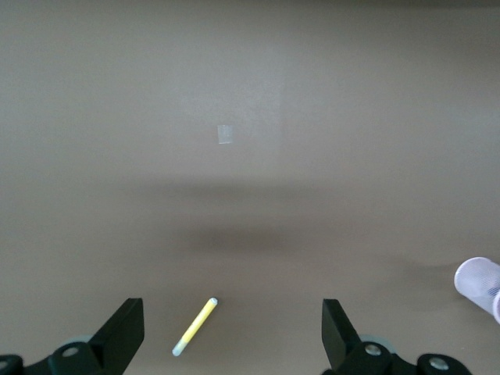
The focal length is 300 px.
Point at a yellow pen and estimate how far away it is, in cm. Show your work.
Pixel: (193, 327)
Edge pixels: (173, 354), (216, 298)
Size in pixels = √((216 - 173)² + (354 - 298)²) = 71 px
True size ≈ 13.6 cm
Depth = focal length · true size / size in pixels = 300 · 13.6 / 71 = 57.5 cm
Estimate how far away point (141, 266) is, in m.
0.538
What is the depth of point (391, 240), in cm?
54.9
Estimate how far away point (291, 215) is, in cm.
53.3
